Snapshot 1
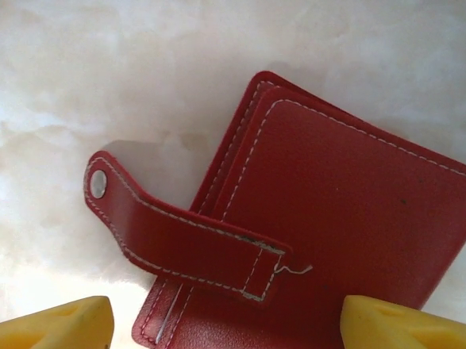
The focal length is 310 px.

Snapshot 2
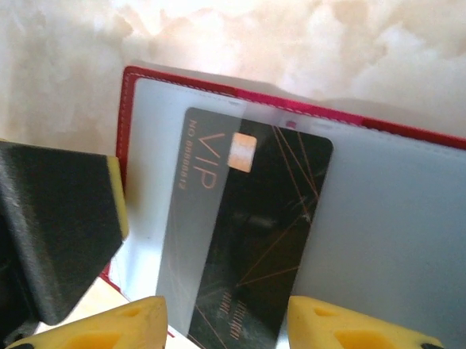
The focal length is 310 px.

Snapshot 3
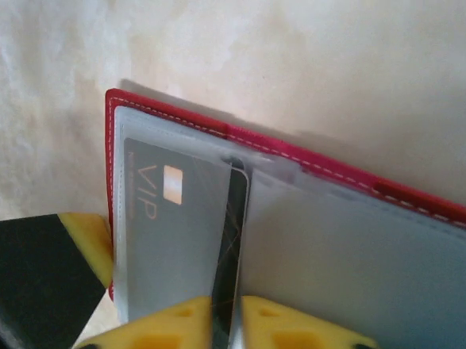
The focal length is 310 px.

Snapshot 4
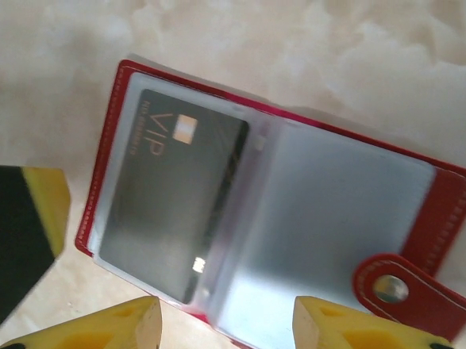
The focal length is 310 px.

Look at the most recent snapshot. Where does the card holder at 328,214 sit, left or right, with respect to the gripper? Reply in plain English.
The answer is right.
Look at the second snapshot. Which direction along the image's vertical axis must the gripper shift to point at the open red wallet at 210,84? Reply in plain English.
That's a move up.
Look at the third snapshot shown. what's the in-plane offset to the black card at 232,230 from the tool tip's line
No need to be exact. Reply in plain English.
Jog 0 centimetres right and 2 centimetres up.
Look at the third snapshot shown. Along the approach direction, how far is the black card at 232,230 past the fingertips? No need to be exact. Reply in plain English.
1 centimetre forward.
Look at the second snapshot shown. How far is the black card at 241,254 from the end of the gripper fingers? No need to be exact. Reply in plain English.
It's 2 centimetres.
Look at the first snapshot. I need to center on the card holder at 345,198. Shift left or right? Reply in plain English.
For the card holder at 345,198, it's right.
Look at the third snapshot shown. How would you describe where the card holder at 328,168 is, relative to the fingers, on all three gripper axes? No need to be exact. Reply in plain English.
Should be 2 centimetres right, 5 centimetres up and 0 centimetres back.
